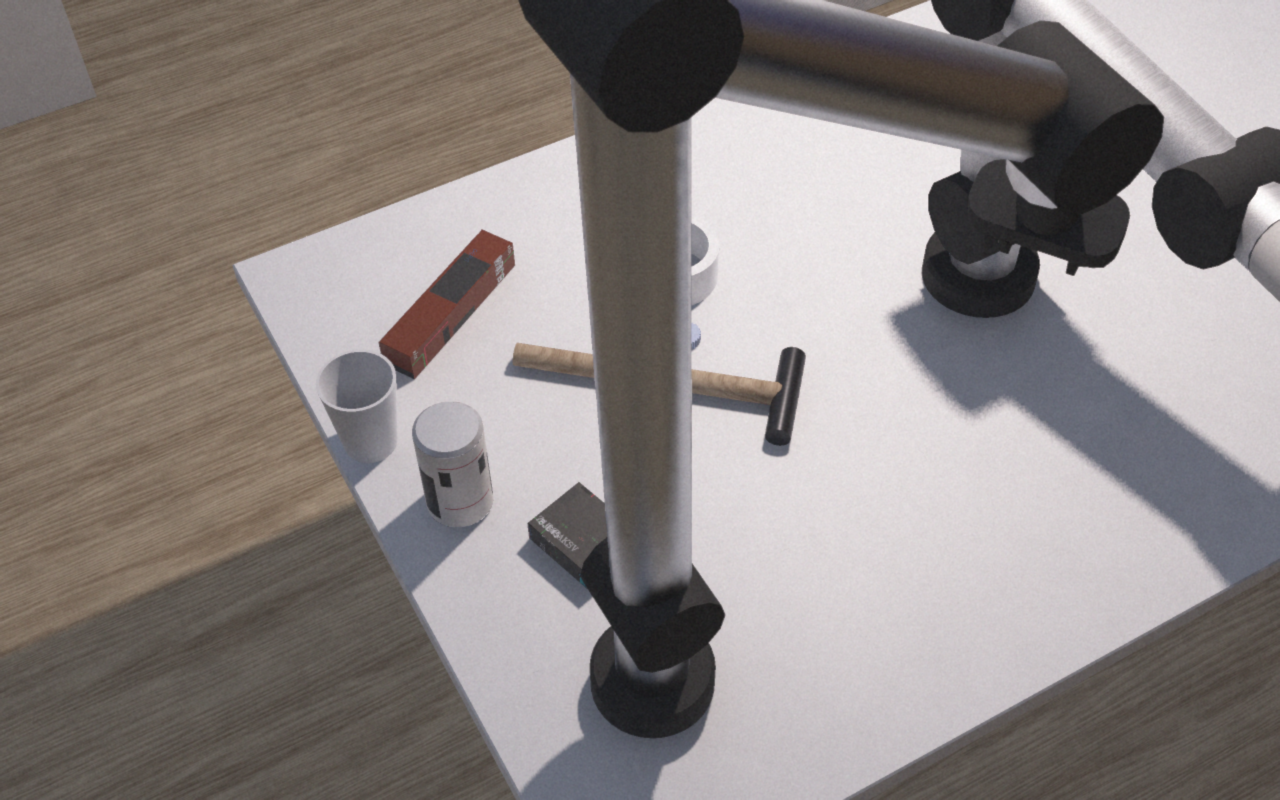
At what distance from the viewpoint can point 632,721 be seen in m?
1.353

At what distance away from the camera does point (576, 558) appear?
146.0 centimetres

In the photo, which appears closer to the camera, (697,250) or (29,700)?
(697,250)

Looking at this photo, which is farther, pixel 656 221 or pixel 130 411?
pixel 130 411

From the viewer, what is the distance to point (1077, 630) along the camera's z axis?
1.439m

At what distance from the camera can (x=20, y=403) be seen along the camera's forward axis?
2.469 meters

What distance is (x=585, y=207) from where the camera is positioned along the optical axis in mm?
911

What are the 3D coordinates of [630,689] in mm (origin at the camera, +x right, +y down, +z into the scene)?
(-8, 253, 1363)

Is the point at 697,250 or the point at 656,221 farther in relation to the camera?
the point at 697,250

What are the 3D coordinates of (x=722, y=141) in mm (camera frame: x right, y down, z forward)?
(98, -307, 1854)

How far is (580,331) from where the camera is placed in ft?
5.482

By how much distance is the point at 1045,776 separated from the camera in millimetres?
2062

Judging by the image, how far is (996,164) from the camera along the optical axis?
1152 millimetres

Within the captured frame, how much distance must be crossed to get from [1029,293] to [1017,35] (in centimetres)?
71.9

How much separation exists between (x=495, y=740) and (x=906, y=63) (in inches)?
29.49

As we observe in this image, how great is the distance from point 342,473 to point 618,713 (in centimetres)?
41.0

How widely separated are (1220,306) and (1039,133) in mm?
827

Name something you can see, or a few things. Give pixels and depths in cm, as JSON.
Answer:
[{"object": "box", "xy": [570, 528], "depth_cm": 148.1}, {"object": "cup", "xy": [356, 390], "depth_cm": 156.1}]
